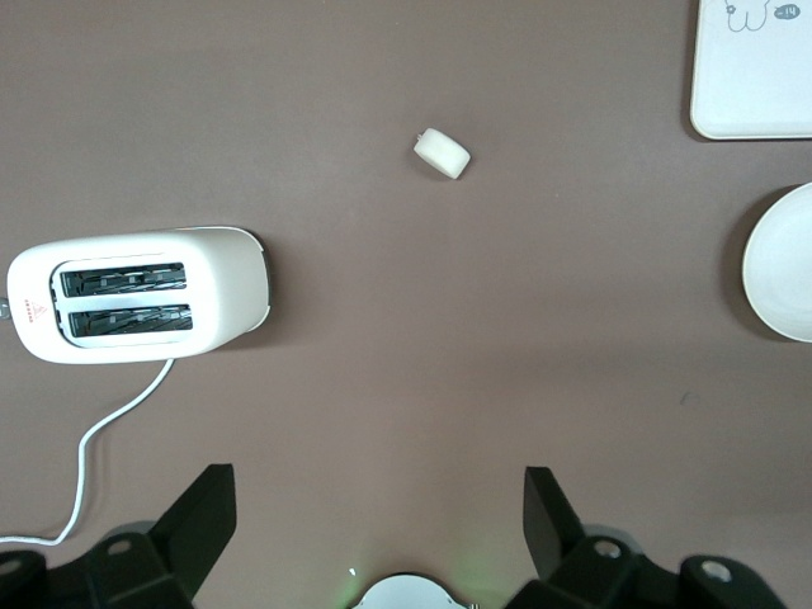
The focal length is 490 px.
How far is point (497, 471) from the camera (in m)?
0.670
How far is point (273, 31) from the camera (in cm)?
58.9
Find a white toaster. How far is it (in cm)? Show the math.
Position in the image: (161, 294)
Endpoints: (133, 234), (145, 360)
Size in pixels = √((145 − 133)² + (360 − 234)²) = 127 px
Actual size ≈ 12.9 cm
Distance from the camera = focal length × actual size ÷ size in pixels = 490 × 12.9 ÷ 127 = 49.8 cm
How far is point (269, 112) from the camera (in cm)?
60.4
